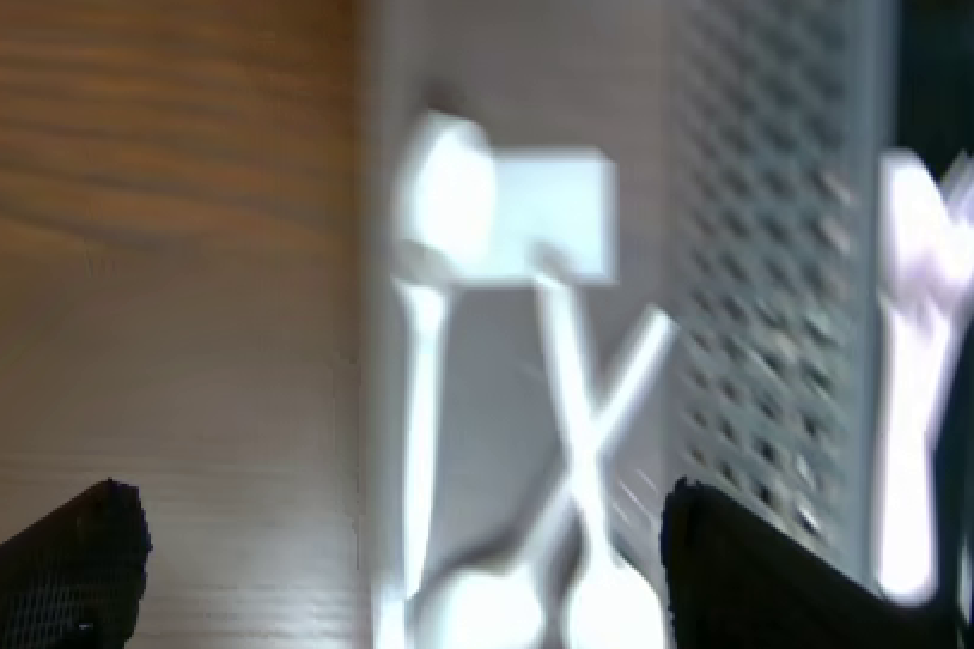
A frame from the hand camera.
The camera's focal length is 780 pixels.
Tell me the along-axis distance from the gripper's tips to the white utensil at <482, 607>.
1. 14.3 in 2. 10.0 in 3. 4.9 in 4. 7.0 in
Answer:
3
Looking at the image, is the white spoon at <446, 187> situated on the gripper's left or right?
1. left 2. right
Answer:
2
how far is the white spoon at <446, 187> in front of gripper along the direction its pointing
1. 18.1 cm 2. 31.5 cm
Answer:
1
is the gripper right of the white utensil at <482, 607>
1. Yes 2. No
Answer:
2
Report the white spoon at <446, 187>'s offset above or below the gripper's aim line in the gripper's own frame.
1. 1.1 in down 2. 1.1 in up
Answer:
1
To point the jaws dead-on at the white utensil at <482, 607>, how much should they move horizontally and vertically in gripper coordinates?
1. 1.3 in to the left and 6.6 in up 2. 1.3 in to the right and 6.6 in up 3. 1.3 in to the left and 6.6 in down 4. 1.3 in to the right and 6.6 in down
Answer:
4
